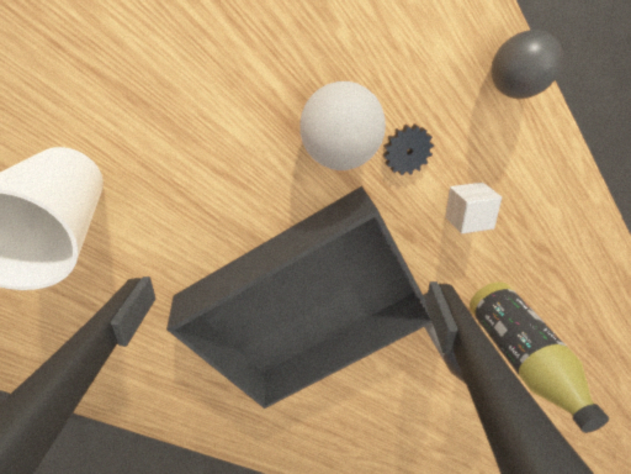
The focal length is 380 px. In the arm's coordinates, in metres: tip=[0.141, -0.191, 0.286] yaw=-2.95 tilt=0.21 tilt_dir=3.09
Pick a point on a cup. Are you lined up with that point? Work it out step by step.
Cup: pixel (35, 230)
Where the gripper would land: (252, 95)
Error right in the picture ~ -0.192 m
Error up in the picture ~ -0.090 m
Picture right, in the arm's axes = (cos(yaw), sin(yaw)) = (cos(-2.95), sin(-2.95)) = (-0.982, -0.190)
Picture up, in the arm's axes = (-sin(yaw), cos(yaw)) = (0.190, -0.982)
Move = error right * picture right + error up * picture up = -0.192 * (-0.982, -0.190) + (-0.090) * (0.190, -0.982) = (0.171, 0.125) m
New position = tip + move = (0.141, -0.191) + (0.171, 0.125) = (0.312, -0.066) m
Length of the move = sqrt(0.171**2 + 0.125**2) = 0.212 m
Lined up (within 0.02 m)? 0.212 >= 0.02, so no
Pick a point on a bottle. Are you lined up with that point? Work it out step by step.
Bottle: pixel (536, 353)
Where the gripper would land: (252, 95)
Error right in the picture ~ 0.292 m
Error up in the picture ~ -0.270 m
Picture right, in the arm's axes = (cos(yaw), sin(yaw)) = (cos(-2.95), sin(-2.95)) = (-0.982, -0.190)
Picture up, in the arm's axes = (-sin(yaw), cos(yaw)) = (0.190, -0.982)
Move = error right * picture right + error up * picture up = 0.292 * (-0.982, -0.190) + (-0.270) * (0.190, -0.982) = (-0.338, 0.210) m
New position = tip + move = (0.141, -0.191) + (-0.338, 0.210) = (-0.197, 0.019) m
Length of the move = sqrt((-0.338)**2 + 0.210**2) = 0.398 m
Lined up (within 0.02 m)? 0.398 >= 0.02, so no
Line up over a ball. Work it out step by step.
Ball: pixel (341, 125)
Where the gripper would land: (252, 95)
Error right in the picture ~ 0.065 m
Error up in the picture ~ -0.010 m
Picture right, in the arm's axes = (cos(yaw), sin(yaw)) = (cos(-2.95), sin(-2.95)) = (-0.982, -0.190)
Picture up, in the arm's axes = (-sin(yaw), cos(yaw)) = (0.190, -0.982)
Move = error right * picture right + error up * picture up = 0.065 * (-0.982, -0.190) + (-0.010) * (0.190, -0.982) = (-0.066, -0.003) m
New position = tip + move = (0.141, -0.191) + (-0.066, -0.003) = (0.075, -0.194) m
Length of the move = sqrt((-0.066)**2 + (-0.003)**2) = 0.066 m
Lined up already (within 0.02 m)? 0.066 >= 0.02, so no
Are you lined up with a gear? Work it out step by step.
Gear: pixel (406, 142)
Where the gripper would land: (252, 95)
Error right in the picture ~ 0.148 m
Error up in the picture ~ -0.050 m
Picture right, in the arm's axes = (cos(yaw), sin(yaw)) = (cos(-2.95), sin(-2.95)) = (-0.982, -0.190)
Picture up, in the arm's axes = (-sin(yaw), cos(yaw)) = (0.190, -0.982)
Move = error right * picture right + error up * picture up = 0.148 * (-0.982, -0.190) + (-0.050) * (0.190, -0.982) = (-0.155, 0.021) m
New position = tip + move = (0.141, -0.191) + (-0.155, 0.021) = (-0.014, -0.170) m
Length of the move = sqrt((-0.155)**2 + 0.021**2) = 0.156 m
Lined up (within 0.02 m)? 0.156 >= 0.02, so no
